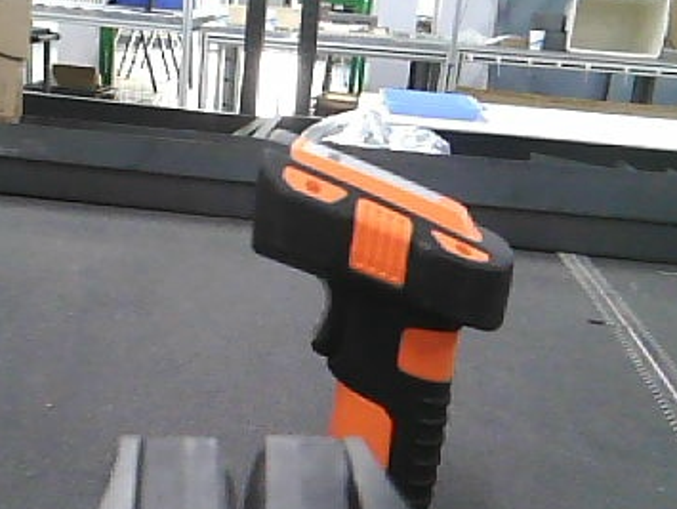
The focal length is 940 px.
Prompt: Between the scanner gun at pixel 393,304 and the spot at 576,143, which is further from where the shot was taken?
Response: The spot at 576,143

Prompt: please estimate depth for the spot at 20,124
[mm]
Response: About 977 millimetres

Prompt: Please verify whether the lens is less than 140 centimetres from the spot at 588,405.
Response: Yes

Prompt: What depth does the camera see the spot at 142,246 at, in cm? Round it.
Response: About 85 centimetres

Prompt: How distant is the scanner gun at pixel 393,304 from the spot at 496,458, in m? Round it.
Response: About 0.22 metres

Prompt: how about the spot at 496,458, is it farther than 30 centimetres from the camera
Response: Yes

